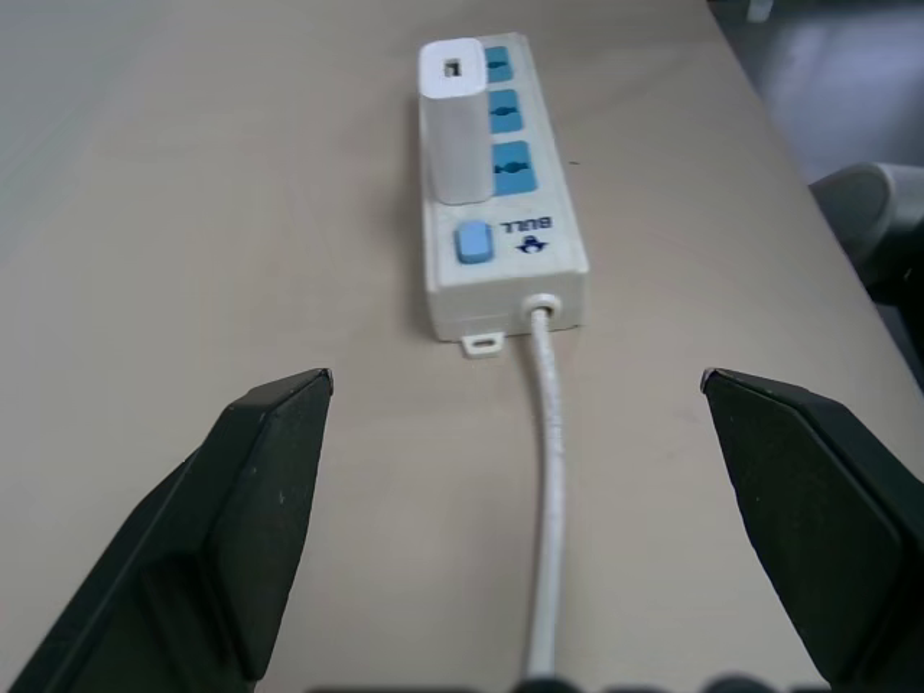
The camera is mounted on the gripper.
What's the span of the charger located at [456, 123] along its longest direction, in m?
0.058
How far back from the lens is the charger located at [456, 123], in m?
0.194
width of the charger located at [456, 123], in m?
0.024
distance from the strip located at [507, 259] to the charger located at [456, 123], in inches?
1.9
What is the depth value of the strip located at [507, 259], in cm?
20.3
